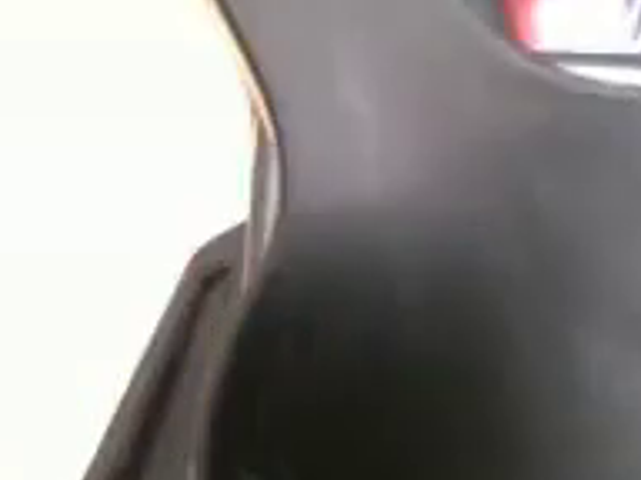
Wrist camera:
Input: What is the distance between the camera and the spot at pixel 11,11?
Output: around 0.723 m
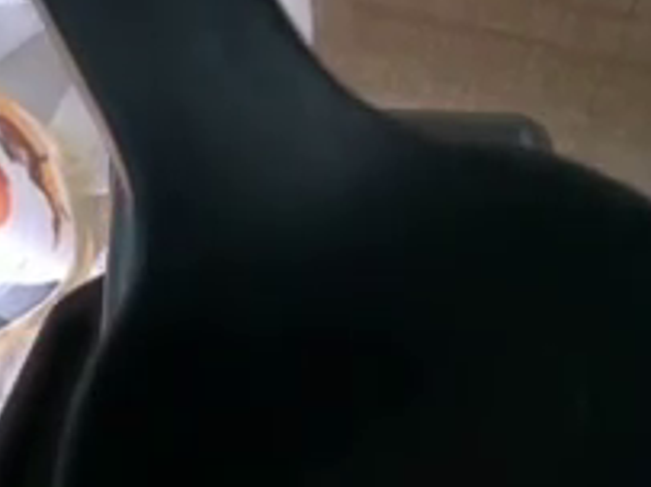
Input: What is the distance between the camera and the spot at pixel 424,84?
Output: around 0.255 m
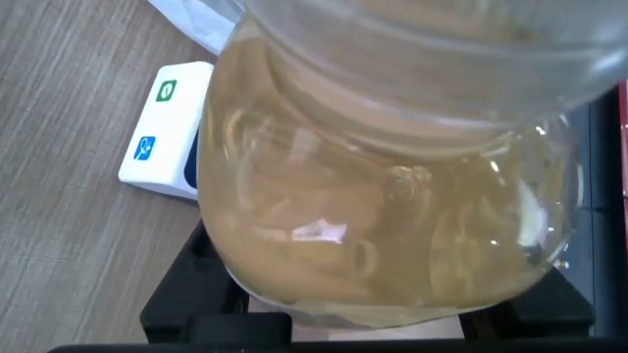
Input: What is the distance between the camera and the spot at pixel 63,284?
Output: around 0.197 m
